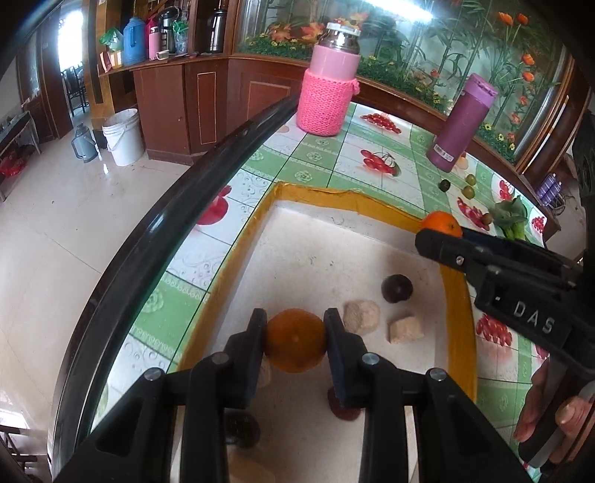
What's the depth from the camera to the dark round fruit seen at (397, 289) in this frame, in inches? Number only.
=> 6.8
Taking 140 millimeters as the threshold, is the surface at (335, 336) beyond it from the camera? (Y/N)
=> N
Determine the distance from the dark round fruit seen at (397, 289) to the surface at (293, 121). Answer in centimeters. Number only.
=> 31.4
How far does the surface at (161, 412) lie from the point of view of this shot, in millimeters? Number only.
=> 50
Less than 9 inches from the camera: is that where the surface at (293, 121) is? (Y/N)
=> N
